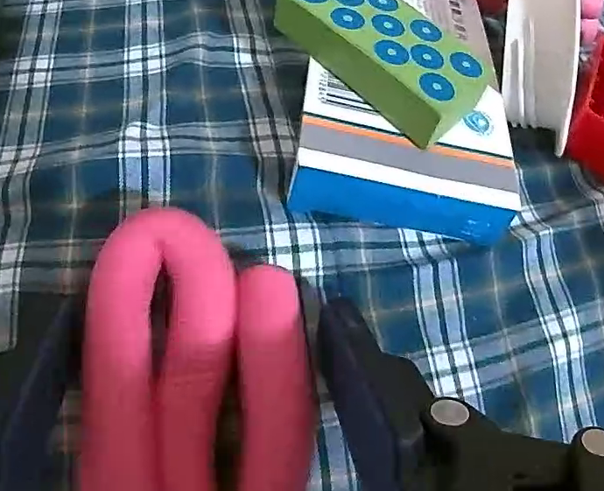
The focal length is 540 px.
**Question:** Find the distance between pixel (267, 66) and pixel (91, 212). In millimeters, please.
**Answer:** 78 millimeters

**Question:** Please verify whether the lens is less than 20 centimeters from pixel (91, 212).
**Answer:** Yes

